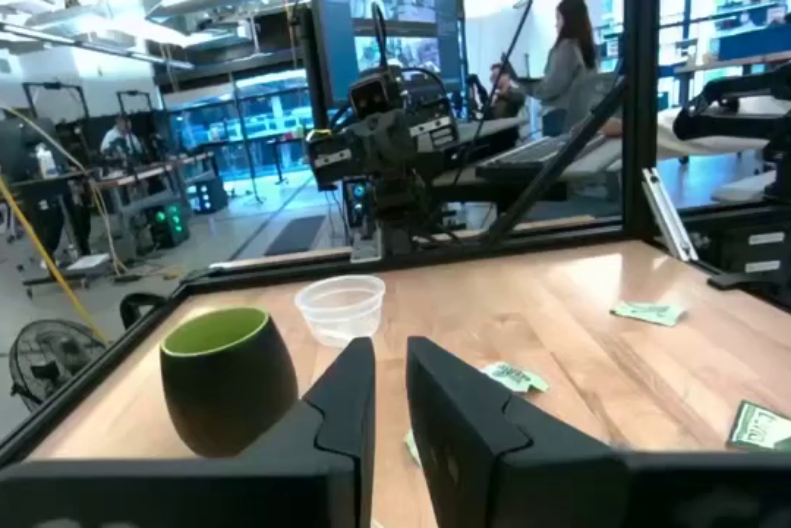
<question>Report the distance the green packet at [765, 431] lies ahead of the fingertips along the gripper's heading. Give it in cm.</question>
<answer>16.1 centimetres.</answer>
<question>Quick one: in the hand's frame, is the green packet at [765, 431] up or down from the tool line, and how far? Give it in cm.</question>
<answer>15.3 centimetres down.</answer>
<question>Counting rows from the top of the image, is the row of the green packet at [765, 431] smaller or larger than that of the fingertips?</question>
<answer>Larger.</answer>
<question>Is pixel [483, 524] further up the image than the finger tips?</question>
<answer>No.</answer>
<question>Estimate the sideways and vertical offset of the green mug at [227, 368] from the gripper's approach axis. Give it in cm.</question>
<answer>9.0 centimetres left, 12.4 centimetres down.</answer>
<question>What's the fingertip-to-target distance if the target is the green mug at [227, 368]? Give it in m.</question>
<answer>0.246 metres.</answer>
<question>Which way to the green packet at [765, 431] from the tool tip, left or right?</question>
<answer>Right.</answer>
